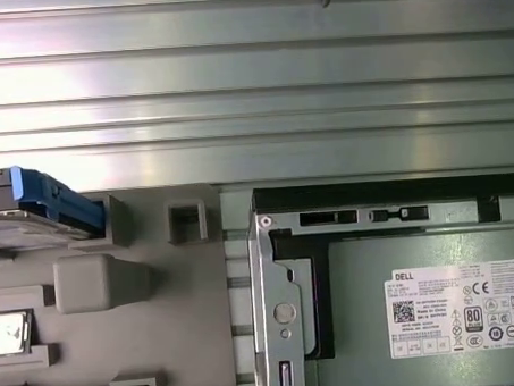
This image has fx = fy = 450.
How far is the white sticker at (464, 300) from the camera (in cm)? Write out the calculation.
Actual size ≈ 4.1 cm
Opposite edges: (461, 266), (469, 351)
Size in pixels = √((469 − 461)² + (351 − 266)²) = 85 px
Distance from the camera = focal length × actual size ÷ size in pixels = 450 × 4.1 ÷ 85 = 21.7 cm
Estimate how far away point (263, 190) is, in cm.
20.5
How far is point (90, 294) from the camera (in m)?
0.226
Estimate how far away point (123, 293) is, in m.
0.269
